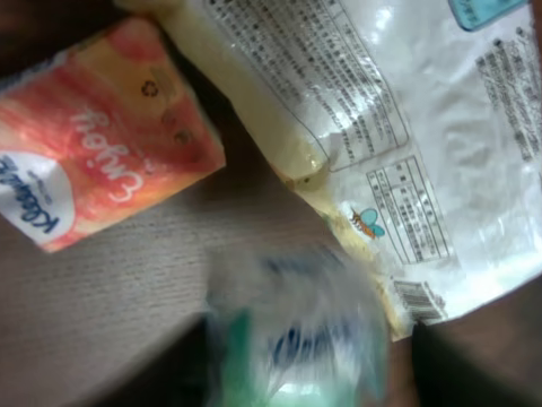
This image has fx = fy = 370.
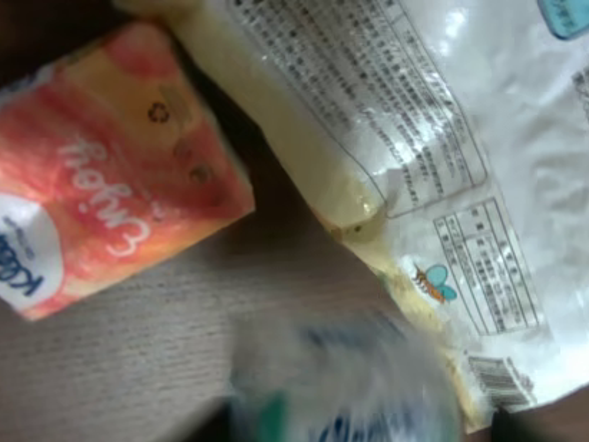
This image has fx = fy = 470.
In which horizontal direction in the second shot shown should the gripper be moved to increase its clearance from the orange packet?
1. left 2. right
2. right
